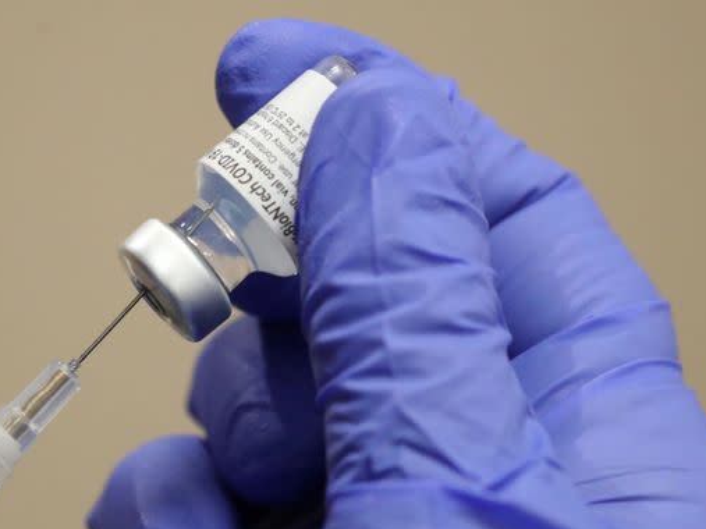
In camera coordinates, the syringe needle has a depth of 6.5 in.
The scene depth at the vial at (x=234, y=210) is 6.2 in.
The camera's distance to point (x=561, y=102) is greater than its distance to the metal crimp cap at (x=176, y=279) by 3.2 in.
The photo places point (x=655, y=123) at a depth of 9.2 in.
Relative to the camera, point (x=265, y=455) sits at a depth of 6.8 in.
